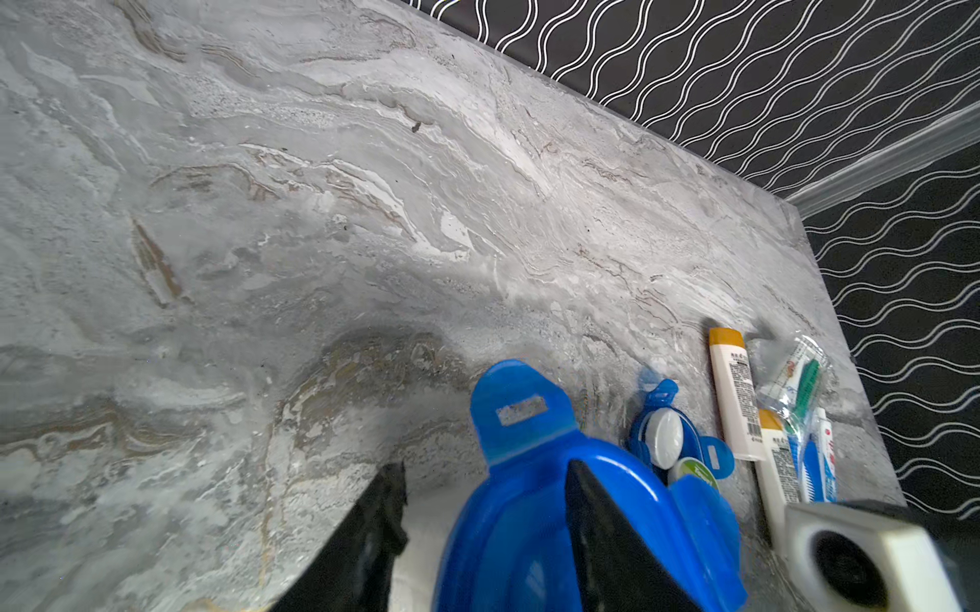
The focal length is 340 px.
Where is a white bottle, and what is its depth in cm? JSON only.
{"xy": [730, 358], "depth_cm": 33.0}
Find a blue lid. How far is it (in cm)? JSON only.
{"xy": [508, 562], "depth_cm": 9.0}
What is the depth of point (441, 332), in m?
0.229
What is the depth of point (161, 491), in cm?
15.1
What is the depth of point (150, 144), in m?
0.188
